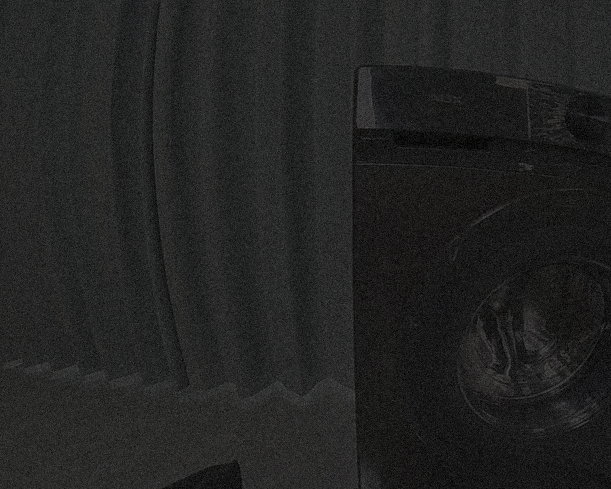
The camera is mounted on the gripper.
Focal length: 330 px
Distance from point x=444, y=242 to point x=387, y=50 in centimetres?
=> 73.3 centimetres
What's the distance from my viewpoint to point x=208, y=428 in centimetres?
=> 94.0 centimetres
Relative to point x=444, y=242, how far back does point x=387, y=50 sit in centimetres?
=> 47.8 centimetres
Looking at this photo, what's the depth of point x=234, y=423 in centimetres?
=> 95.5 centimetres
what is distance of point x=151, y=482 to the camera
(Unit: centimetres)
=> 72.2 centimetres
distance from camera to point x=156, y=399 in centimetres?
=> 110.9 centimetres
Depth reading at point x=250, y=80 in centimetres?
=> 96.4 centimetres
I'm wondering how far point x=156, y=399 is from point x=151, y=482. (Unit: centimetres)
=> 41.0 centimetres
